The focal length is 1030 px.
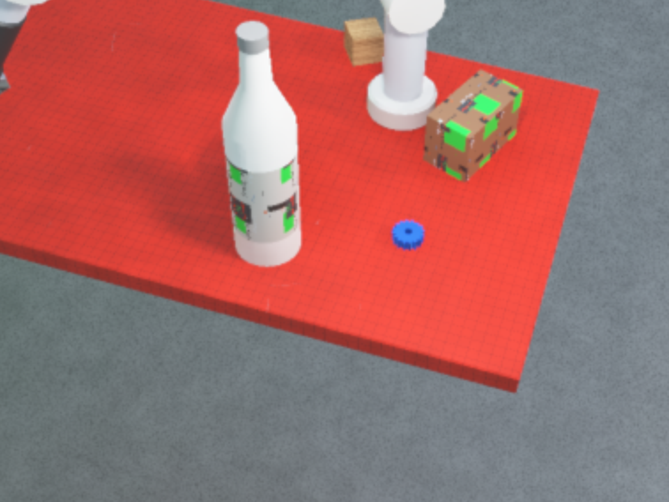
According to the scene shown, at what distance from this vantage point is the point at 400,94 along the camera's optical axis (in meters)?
1.332

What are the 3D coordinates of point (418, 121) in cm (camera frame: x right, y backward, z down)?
(11.0, -134.6, -17.0)

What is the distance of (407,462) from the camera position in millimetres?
2036

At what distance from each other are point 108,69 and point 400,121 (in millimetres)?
409

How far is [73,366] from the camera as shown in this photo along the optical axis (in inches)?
86.54

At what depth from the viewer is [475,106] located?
1.274m

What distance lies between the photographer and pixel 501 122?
1293mm

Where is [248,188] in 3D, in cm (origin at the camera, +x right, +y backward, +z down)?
(-9.0, -110.9, -6.7)

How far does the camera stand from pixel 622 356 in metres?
2.202

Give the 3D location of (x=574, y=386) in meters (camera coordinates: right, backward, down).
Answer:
(0.507, -2.151, 0.287)

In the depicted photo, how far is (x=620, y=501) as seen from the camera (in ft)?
6.465

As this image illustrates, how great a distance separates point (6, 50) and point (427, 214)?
0.505m

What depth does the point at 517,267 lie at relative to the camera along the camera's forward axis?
3.930ft

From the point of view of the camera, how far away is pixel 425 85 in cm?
136.5
